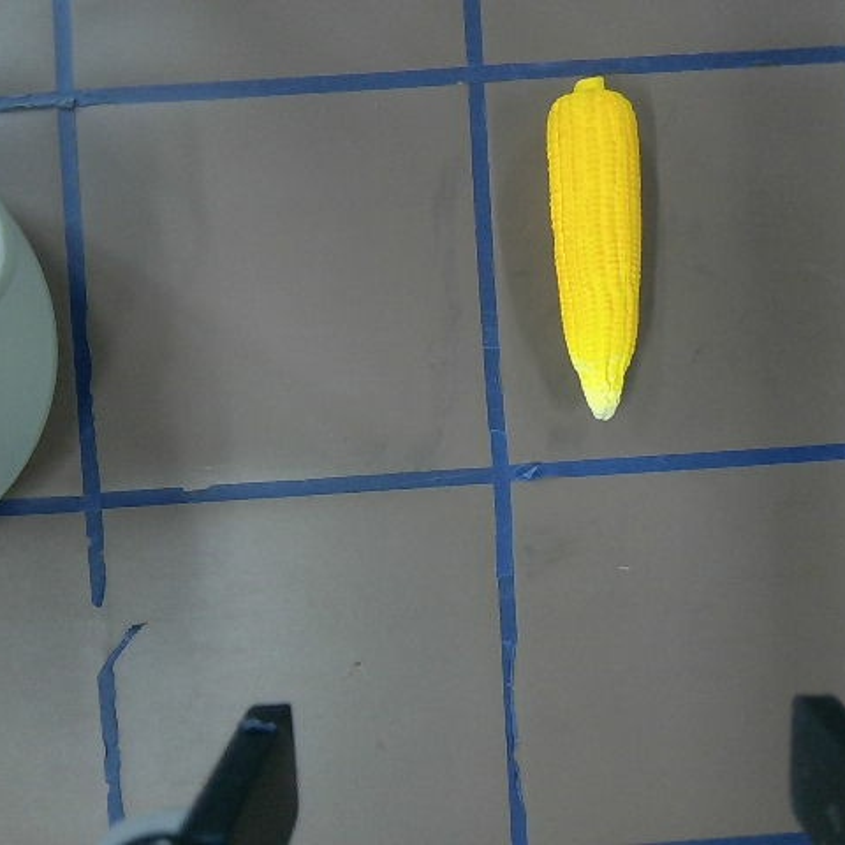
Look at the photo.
**Is the corn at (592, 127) on the gripper's right or left side?**
Right.

**Tell me whether the hand should shift up or down, as the wrist camera sees it, to point at the corn.**
Up, in the camera frame.

**How far forward, along the gripper's axis, is the corn from the tips of the jaws?**
30.4 cm forward.

